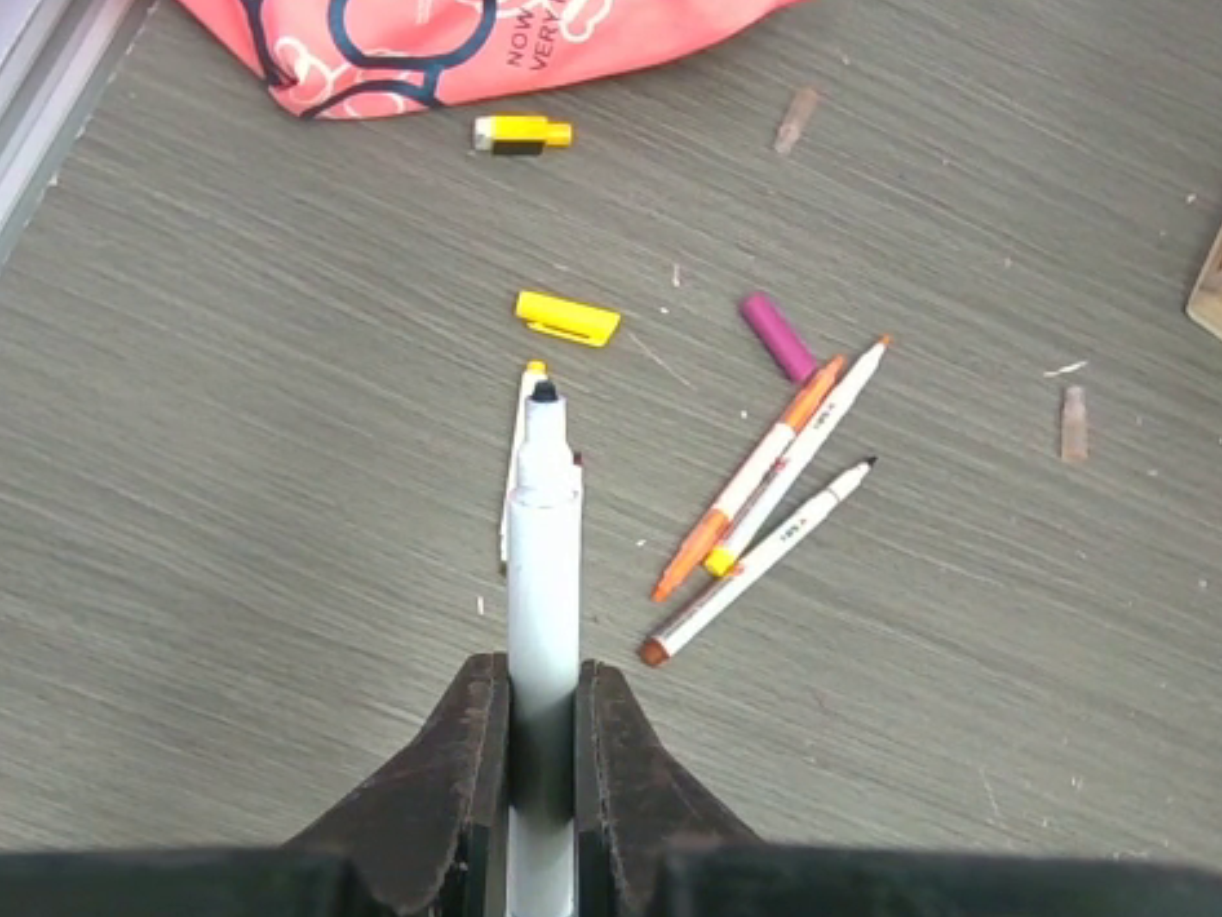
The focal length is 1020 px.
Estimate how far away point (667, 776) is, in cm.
9.9
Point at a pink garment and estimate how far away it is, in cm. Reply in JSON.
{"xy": [355, 29], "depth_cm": 37.7}
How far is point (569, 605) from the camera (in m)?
0.13
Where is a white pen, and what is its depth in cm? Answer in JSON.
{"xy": [678, 631], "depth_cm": 39.5}
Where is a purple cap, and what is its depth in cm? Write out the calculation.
Position in the image: (781, 339)
Edge pixels: (749, 298), (808, 377)
Span in pixels = √((808 − 749)² + (377 − 298)²) = 99 px
Real span ≈ 4.2 cm
Distance = focal length × real span ÷ span in pixels = 1020 × 4.2 ÷ 99 = 43.3 cm
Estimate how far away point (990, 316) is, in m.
0.46
